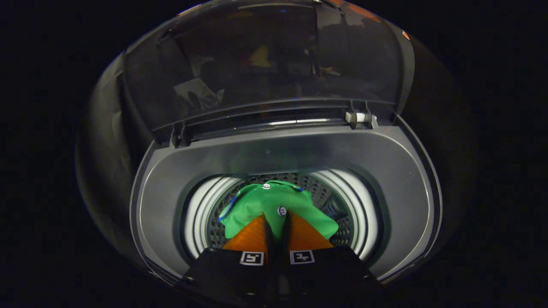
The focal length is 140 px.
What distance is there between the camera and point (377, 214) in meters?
0.137

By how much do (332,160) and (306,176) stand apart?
0.152 feet

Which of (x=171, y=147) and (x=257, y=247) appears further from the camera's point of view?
(x=171, y=147)

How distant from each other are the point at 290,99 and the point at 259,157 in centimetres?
8.3

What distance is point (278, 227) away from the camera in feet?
0.373

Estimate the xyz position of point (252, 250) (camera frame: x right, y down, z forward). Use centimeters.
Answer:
(-1.7, 7.1, 7.6)

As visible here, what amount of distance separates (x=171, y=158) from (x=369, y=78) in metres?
0.256

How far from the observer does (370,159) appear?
146 millimetres

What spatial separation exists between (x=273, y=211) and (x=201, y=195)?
12.7cm

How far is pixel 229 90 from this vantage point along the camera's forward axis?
0.125 m

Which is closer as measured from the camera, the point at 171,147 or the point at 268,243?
the point at 268,243

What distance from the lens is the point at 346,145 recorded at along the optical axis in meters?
0.143

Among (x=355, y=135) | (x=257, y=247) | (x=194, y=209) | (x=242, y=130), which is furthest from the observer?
(x=194, y=209)

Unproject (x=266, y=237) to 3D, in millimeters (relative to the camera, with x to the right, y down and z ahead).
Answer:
(-9, 70, 94)

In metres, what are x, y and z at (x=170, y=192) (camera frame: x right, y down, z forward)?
(-0.149, 0.052, 0.147)

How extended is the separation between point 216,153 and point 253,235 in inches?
4.36

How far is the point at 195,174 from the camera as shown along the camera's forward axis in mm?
180

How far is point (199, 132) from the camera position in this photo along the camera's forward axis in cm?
15.7

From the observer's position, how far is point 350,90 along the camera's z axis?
0.392 feet

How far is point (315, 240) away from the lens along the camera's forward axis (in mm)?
86

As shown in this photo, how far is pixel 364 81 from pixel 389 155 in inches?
3.87

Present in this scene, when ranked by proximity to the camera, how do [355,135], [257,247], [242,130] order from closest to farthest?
[257,247] → [355,135] → [242,130]

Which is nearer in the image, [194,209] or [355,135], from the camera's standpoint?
[355,135]
